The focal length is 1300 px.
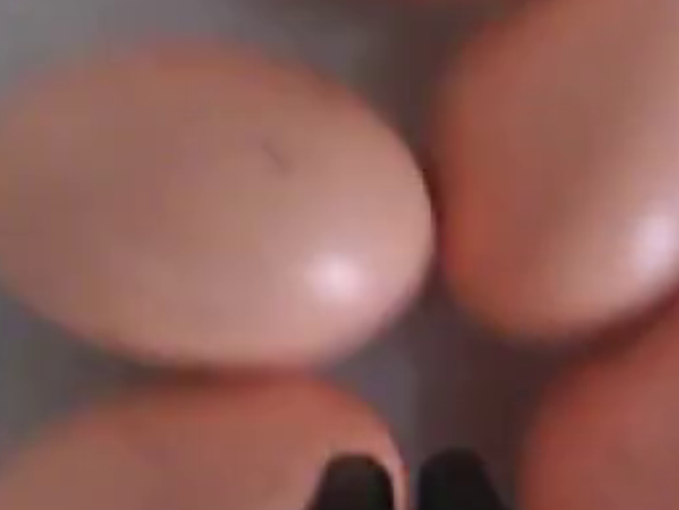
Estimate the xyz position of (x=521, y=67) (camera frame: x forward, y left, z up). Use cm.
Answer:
(16.8, -2.4, 2.4)

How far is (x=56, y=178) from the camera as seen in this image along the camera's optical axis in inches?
5.74

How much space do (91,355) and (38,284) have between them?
0.038 metres

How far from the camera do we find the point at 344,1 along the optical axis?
7.82 inches

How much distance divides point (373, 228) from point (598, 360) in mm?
48

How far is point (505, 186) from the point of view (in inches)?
6.60

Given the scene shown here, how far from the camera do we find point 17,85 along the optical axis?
18.4 centimetres

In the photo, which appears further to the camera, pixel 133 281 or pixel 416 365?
pixel 416 365

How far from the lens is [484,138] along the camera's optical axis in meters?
0.169

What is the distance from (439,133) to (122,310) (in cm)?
5.1

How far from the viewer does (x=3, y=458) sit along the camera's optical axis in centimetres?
18.5

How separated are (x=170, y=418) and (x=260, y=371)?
1.3cm

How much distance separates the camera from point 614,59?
0.164 metres

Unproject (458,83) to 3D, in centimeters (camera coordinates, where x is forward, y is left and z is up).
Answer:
(17.5, -1.6, 2.3)

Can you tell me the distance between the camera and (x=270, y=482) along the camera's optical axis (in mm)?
153

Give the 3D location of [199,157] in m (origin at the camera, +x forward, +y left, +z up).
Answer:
(0.147, 0.016, 0.011)

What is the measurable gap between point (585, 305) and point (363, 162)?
0.036 m

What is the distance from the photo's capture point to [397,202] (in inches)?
6.34

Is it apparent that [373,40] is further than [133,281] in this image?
Yes

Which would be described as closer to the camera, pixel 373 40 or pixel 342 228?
pixel 342 228

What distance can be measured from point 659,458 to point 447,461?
0.066 meters
